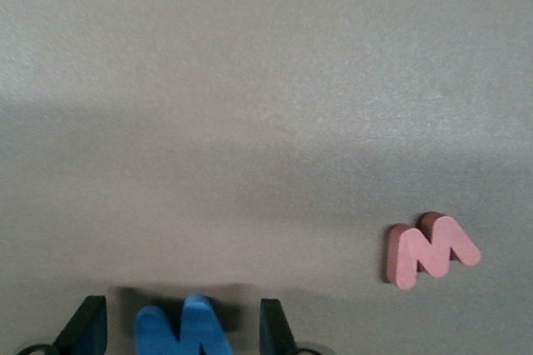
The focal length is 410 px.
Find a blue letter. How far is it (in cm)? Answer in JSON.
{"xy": [158, 344], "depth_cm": 16.2}
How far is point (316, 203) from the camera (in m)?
0.164
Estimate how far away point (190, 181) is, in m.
0.161
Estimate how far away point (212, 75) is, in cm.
15.6
